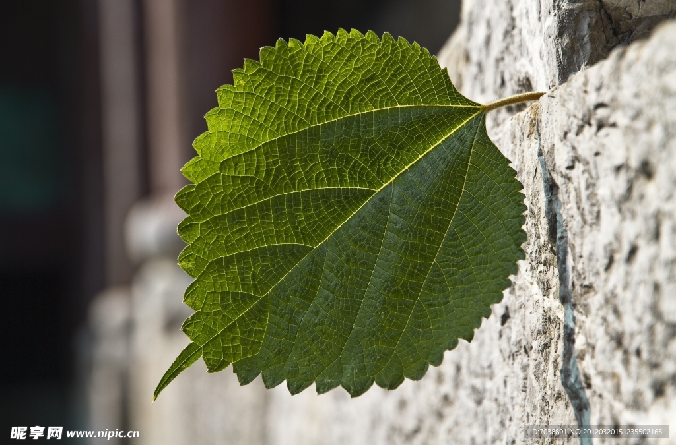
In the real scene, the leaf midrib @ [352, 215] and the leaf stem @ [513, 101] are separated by 5 cm, point to point.
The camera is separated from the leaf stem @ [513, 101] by 20 cm.
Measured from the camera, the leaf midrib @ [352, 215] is 21 cm away.
